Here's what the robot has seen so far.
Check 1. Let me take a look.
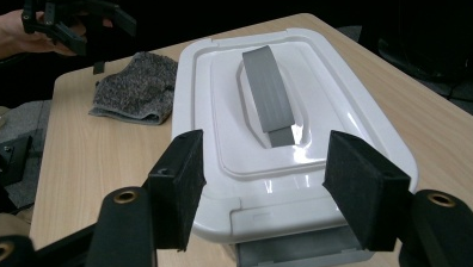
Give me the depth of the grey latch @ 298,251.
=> 16.3 cm.
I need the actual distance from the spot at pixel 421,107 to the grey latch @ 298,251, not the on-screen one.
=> 35.5 cm.
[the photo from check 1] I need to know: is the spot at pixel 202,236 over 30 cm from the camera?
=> No.
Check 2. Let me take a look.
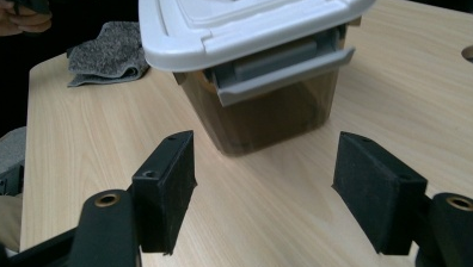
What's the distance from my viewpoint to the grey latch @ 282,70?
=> 15.9 cm.
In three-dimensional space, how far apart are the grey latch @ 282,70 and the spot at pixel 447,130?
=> 18.6 cm.
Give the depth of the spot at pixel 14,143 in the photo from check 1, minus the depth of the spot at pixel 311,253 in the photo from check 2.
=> 114.4 cm.
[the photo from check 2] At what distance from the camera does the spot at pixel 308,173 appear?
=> 23.3 cm.
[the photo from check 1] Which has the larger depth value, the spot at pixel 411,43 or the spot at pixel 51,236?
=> The spot at pixel 411,43.
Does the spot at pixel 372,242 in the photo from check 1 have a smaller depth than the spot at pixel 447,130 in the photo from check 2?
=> Yes.
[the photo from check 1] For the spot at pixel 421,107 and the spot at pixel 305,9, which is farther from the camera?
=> The spot at pixel 305,9.
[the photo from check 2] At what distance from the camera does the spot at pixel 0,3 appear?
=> 35.3 cm.
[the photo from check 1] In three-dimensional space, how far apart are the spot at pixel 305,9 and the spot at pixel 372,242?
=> 145.5 cm.
